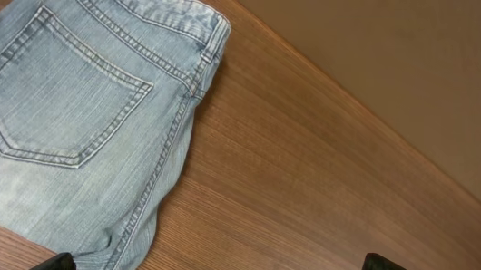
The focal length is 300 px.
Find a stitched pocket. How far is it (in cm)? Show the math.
Location: (53, 99)
Opposite edges: (2, 154), (92, 50)
Size in pixels = √((92 - 2)² + (154 - 50)²) = 138 px
Physical size ≈ 12.9 cm
Depth = focal length · physical size / size in pixels = 300 · 12.9 / 138 = 28.0 cm
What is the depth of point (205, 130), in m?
0.358
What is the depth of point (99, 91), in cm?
29.0
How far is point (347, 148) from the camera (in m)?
0.436
